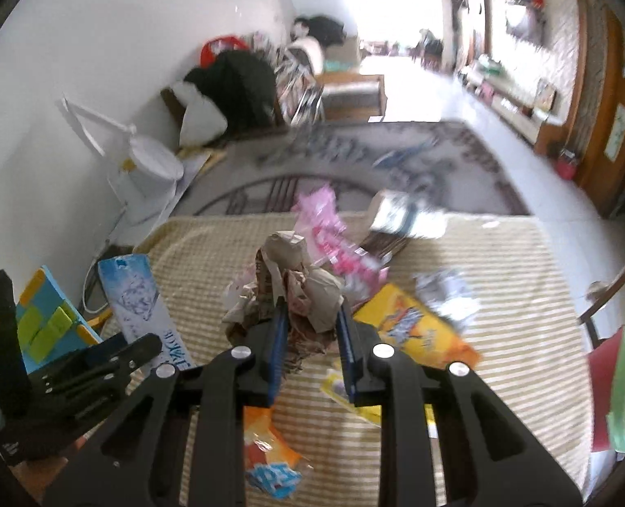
### Who's closer to the camera, the point at column 224, row 99 or the point at column 434, row 229?
A) the point at column 434, row 229
B) the point at column 224, row 99
A)

### Who's closer to the camera, the point at column 399, row 364 or the point at column 235, row 147?
A) the point at column 235, row 147
B) the point at column 399, row 364
B)

### Who's closer to the camera, the point at column 396, row 334 or the point at column 499, row 146?
A) the point at column 396, row 334
B) the point at column 499, row 146
A)

### distance camera the point at column 487, row 61
A) 1974 mm
B) 3751 mm
C) 7125 mm
A)

### Length of the straight line joining the point at column 499, row 146 and the point at column 396, row 334?
A) 11249 mm
B) 1087 mm
C) 2368 mm
D) 5161 mm
C)

### Estimate the distance that separates the point at column 487, row 61 and the point at column 235, row 147.
A) 7308 mm
B) 14626 mm
C) 29270 mm
D) 3652 mm
D)

